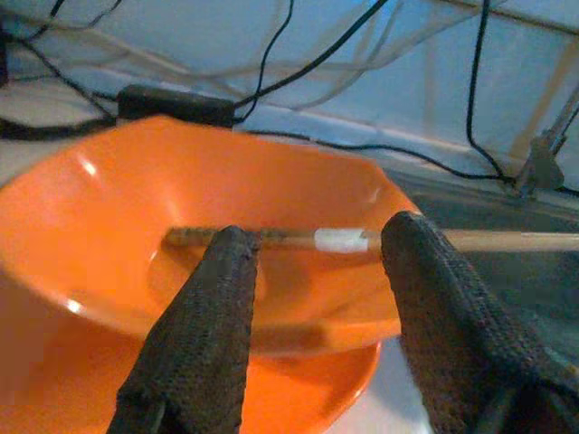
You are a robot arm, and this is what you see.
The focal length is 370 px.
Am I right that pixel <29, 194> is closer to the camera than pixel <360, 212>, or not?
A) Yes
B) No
A
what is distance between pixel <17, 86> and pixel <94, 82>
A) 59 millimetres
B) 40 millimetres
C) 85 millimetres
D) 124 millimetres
C
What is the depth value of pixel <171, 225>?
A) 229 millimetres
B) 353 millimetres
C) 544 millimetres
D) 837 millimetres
A
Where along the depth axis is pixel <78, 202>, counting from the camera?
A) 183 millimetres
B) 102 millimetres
A
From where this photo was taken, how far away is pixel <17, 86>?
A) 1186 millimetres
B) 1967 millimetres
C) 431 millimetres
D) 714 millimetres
C
